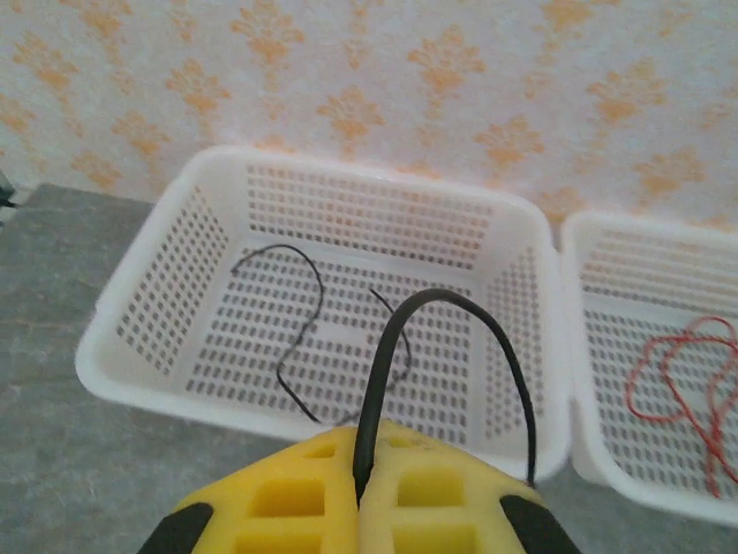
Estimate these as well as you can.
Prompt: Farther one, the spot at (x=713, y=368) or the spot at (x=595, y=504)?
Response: spot at (x=713, y=368)

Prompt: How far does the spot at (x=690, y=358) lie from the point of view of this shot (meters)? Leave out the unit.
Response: 0.464

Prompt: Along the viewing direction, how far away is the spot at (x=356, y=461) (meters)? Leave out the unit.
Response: 0.073

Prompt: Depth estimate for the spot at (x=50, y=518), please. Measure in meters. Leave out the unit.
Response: 0.343

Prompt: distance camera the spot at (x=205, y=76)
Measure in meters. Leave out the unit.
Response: 0.397

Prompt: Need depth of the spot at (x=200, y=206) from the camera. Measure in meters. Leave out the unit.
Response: 0.435

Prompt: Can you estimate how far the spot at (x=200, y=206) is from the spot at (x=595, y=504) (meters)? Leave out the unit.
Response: 0.443

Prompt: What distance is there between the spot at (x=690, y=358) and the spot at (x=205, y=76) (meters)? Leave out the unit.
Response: 0.547

